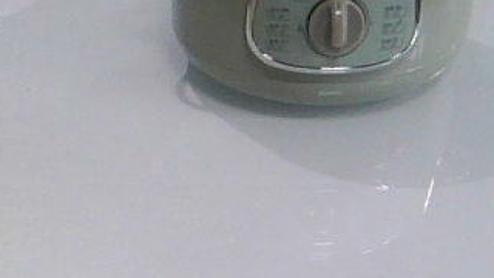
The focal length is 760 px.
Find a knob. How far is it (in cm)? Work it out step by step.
Position in the image: (338, 20)
Endpoints: (307, 26), (366, 26)
Size in the image = 366 - 307 = 59 px
True size ≈ 4.0 cm
Depth = focal length × true size / size in the image = 760 × 4.0 / 59 = 51.5 cm
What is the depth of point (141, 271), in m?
0.456
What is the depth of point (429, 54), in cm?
57.0
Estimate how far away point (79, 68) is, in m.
0.669
